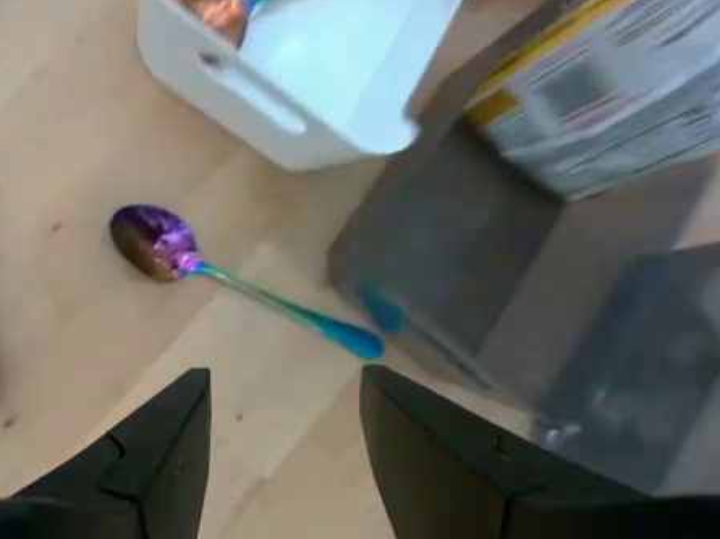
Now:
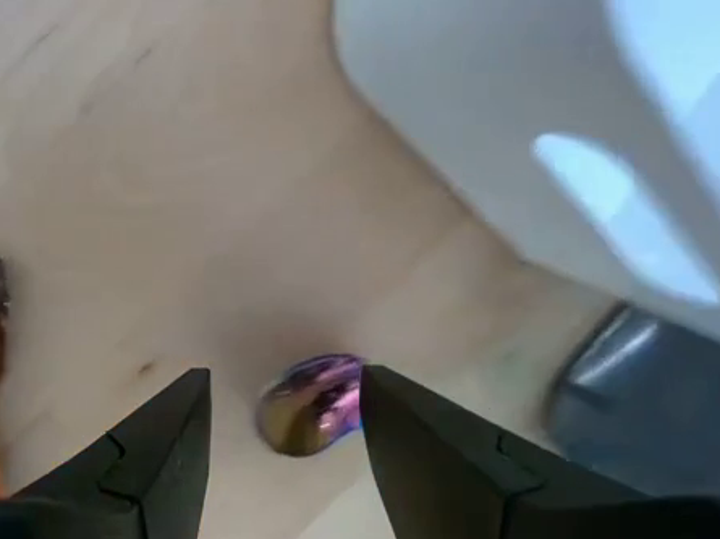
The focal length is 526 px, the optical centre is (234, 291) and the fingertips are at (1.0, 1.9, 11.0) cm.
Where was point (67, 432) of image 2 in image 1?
[12, 265]
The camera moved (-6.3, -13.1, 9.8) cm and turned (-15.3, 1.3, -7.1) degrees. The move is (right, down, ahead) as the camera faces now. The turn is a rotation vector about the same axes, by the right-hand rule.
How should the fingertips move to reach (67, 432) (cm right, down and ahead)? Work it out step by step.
Match in image 1: (12, 265)
Lens distortion: small
With the camera's turn undone = (12, 265) rotated by (15.3, -1.3, 7.1) degrees = (-1, 87)
Disparity in y = 87 - 432 = -345 px
Pixels from centre = 87 - 291 = -204 px
Depth = (focal length * move down - pixels from centre * move ahead) / disparity = (526 * (-13.1) - (-204) * 9.8) / (-345) = (-6890.6 - (-1999.2)) / (-345) = -4891.4 / (-345) = 14.2 cm
Right of the camera = (x - centre x) * depth / focal length = (67 - 234) * 14.2 / 526 = -4.5 cm
Down from the camera = (y - centre y) * depth / focal length = (432 - 291) * 14.2 / 526 = 3.8 cm
From the fingertips = (right, down, depth) - fingertips = (-4.5, 3.8, 14.2) - (1.0, 1.9, 11.0) = (-5.5, 1.9, 3.2) cm
Between the fingers? no
